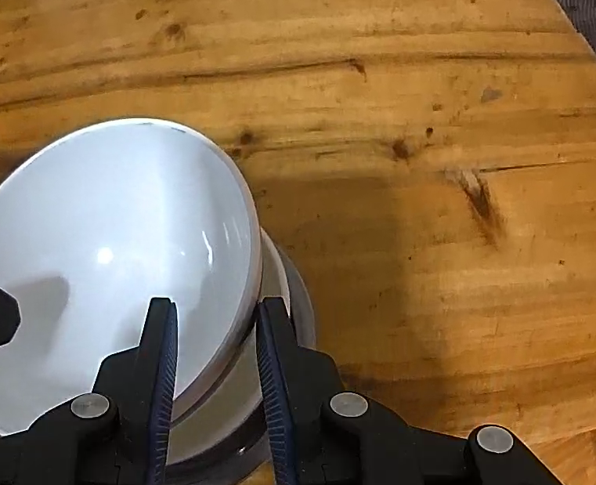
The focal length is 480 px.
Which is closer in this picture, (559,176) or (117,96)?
(559,176)

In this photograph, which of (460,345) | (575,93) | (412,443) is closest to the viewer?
(412,443)

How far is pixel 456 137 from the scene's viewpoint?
26.6cm

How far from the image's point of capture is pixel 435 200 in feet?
0.807

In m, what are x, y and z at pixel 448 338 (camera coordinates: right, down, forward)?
(0.069, 0.044, 0.209)

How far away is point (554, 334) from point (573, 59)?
0.680 feet

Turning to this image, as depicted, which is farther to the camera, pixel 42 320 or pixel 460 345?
pixel 460 345

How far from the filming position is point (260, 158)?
10.63 inches

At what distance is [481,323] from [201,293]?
0.131 metres

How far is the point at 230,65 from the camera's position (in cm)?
31.3

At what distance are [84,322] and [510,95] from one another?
0.272 metres

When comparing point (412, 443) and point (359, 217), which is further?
point (359, 217)

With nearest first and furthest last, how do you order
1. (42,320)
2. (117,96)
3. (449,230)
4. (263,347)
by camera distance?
(263,347), (42,320), (449,230), (117,96)

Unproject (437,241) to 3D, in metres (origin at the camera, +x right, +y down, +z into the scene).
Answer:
(0.070, 0.001, 0.234)

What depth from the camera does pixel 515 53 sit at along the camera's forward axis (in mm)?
297

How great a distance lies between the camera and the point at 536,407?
18.8cm

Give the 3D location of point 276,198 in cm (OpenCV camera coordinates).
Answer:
(-1.2, -2.3, 25.5)

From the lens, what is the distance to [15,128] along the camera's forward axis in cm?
30.5

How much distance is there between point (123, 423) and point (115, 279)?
104mm

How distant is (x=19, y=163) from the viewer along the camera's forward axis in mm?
286

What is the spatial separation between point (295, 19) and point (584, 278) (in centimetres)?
26.6

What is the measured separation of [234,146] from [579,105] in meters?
0.227

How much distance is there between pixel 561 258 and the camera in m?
0.222
